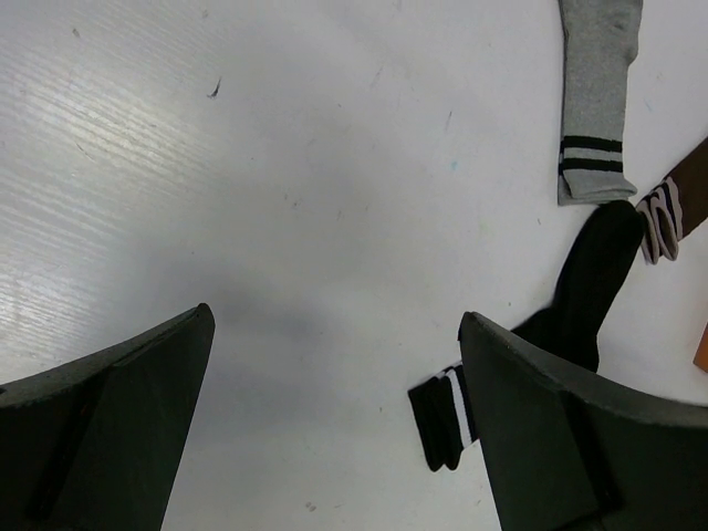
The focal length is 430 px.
Q1. For this image, determine the depth of the spot at pixel <481, 83>. Answer in inches. Tell me briefly.
A1. Roughly 12.8 inches.

Q2. So how far away from us is the spot at pixel <392, 207> in this picture in inches? Tell me briefly.
A2. 11.9 inches or so.

Q3. In three-dimensional space, how far apart are the spot at pixel <132, 235> and the spot at pixel <443, 155> in inches? Tell me briefly.
A3. Looks like 8.4 inches.

Q4. Estimate depth: the spot at pixel <443, 155>. Answer in inches. Answer in a sentence.
A4. It's 12.5 inches away.

Q5. Given the spot at pixel <132, 235> and the spot at pixel <524, 92>, return the one farther from the camera. Answer in a sentence.
A5. It's the spot at pixel <524, 92>.

Q6. Camera-wise, the spot at pixel <308, 258> or the spot at pixel <145, 65>, which is closer? Answer in a sentence.
A6. I'd say the spot at pixel <145, 65>.

